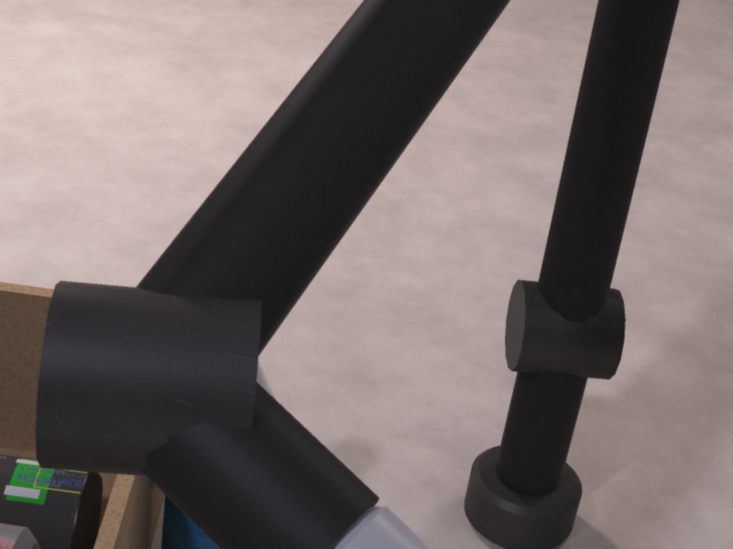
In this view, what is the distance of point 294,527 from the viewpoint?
0.375 metres

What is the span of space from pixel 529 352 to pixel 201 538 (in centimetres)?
20.8

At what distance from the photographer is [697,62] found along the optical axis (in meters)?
1.607

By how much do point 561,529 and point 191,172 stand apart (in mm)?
515

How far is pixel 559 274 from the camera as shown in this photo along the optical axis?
78.4 centimetres

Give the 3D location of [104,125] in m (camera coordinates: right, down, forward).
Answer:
(-0.237, -0.135, 1.280)

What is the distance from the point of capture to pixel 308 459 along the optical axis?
0.385 meters

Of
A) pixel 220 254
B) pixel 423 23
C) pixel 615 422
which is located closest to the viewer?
pixel 220 254

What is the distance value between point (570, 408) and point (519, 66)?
766 millimetres

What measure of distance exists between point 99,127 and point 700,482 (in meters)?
0.631

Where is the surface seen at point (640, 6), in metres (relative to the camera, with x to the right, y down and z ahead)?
(0.137, -0.134, 0.706)

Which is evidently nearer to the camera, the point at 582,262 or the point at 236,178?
the point at 236,178

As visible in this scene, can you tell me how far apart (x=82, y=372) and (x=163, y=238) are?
2.482 feet

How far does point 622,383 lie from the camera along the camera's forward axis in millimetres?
1037

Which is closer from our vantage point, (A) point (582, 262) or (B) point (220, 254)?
(B) point (220, 254)

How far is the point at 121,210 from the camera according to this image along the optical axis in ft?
3.788

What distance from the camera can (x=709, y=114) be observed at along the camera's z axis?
1.484 metres

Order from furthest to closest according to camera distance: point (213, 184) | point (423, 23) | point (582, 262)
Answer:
point (213, 184) → point (582, 262) → point (423, 23)

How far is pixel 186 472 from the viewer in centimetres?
38.2

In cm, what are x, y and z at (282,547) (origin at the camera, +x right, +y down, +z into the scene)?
(-2.2, 7.3, 37.5)

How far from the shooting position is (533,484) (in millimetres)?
853

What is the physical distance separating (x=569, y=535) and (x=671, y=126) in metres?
0.668
